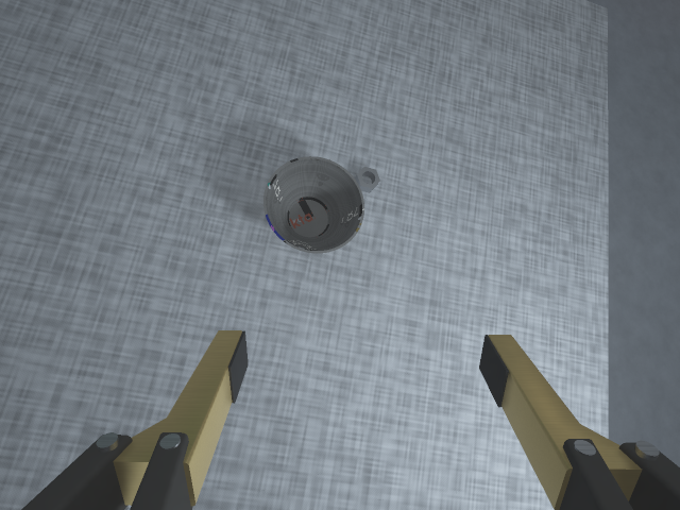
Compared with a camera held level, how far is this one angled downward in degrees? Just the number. 72
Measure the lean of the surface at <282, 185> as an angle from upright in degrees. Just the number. 29
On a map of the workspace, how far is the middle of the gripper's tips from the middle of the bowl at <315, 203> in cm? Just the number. 14.8
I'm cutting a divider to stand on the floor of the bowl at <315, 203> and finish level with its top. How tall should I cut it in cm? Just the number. 4.8
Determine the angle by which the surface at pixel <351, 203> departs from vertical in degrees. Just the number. 29
